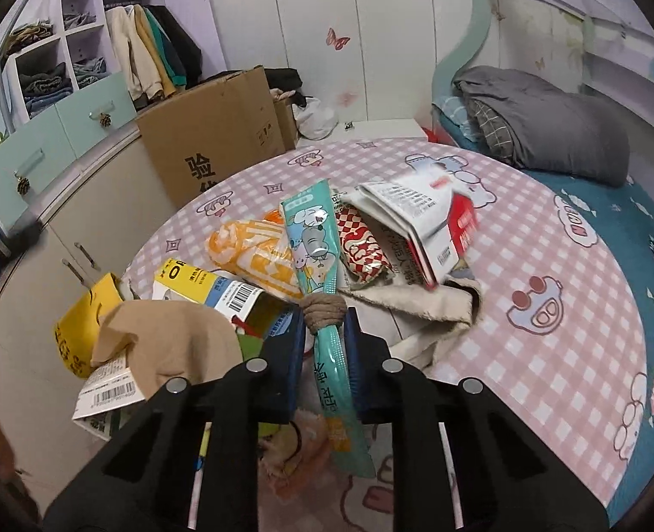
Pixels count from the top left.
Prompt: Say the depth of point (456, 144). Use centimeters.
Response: 99.2 cm

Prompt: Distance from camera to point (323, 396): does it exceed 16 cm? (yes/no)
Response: No

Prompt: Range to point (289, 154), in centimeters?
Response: 38.0 cm

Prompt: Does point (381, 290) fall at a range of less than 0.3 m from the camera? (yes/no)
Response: Yes

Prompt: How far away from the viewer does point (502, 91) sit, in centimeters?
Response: 72.4 cm

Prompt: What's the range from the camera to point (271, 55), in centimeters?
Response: 103.9 cm

